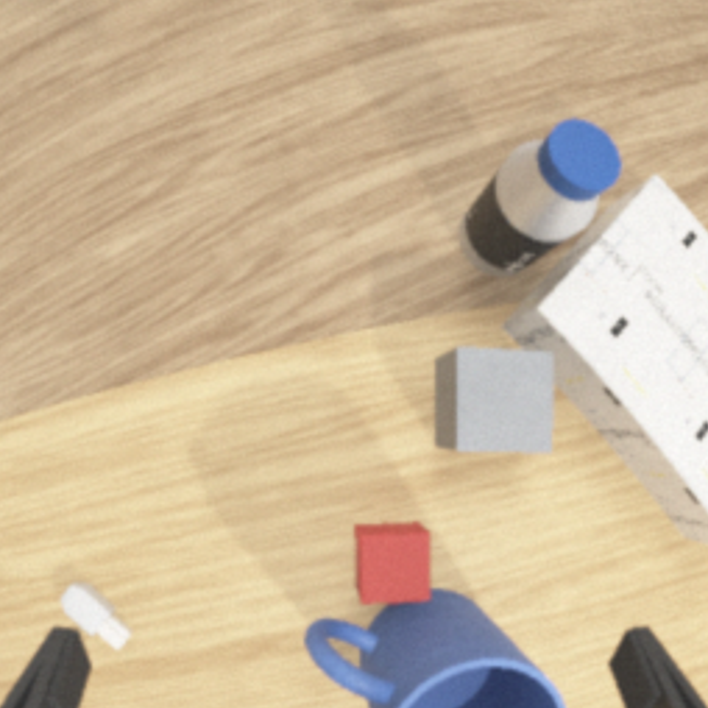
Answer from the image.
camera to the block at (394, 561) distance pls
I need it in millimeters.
approx. 267 mm
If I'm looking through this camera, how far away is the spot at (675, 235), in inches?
approx. 10.9 in
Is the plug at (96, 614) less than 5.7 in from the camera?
no
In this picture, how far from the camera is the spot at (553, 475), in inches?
approx. 12.3 in
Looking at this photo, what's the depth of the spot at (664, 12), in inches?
approx. 14.2 in
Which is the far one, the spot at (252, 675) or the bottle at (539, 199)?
the spot at (252, 675)
